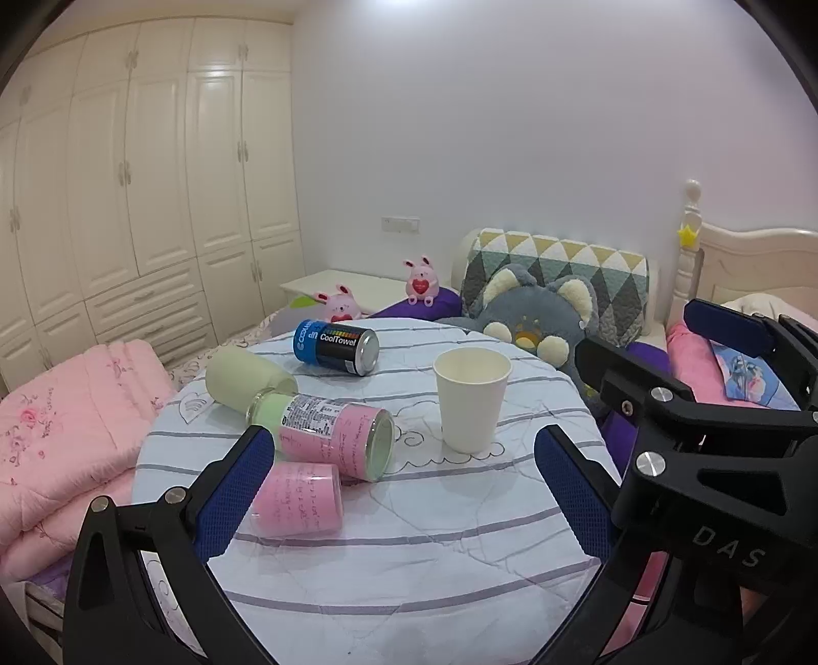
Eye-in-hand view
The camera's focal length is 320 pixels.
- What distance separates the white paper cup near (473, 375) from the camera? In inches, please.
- It's roughly 12.6 inches from the lens.
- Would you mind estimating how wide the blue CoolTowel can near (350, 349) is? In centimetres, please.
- About 6.2 centimetres, judging by the image.
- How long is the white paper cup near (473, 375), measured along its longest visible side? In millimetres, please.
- Around 103 millimetres, longest side.
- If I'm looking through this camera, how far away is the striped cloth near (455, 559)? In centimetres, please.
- I'd say 18.6 centimetres.
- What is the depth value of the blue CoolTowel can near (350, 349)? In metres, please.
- It's about 0.403 metres away.
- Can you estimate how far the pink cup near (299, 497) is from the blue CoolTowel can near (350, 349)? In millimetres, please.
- Roughly 230 millimetres in a straight line.
